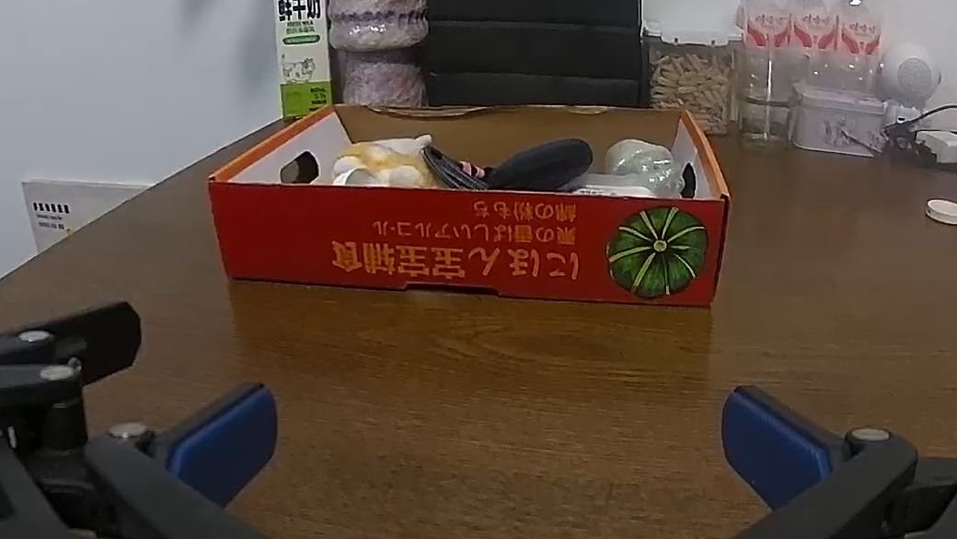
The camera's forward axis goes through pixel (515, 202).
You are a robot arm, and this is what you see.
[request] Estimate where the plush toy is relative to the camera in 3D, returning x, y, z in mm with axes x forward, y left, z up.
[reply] (518, 101, 50)
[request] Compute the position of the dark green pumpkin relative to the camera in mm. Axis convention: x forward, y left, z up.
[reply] (394, -90, -13)
